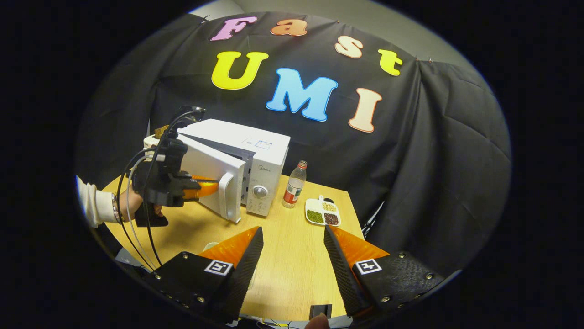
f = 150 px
Of the two, the point at (394, 188) and the point at (170, 174), the one nearest the camera is the point at (170, 174).
The estimated depth of the point at (414, 128) from the camera is 61.0 centimetres.
The depth of the point at (269, 124) is 77.7 centimetres.
The camera sees the point at (215, 83) at a depth of 64.2 centimetres.
In camera coordinates, the point at (394, 199) has a depth of 69.0 centimetres.
Relative to the camera, the point at (303, 135) sits at a depth of 79.2 centimetres.
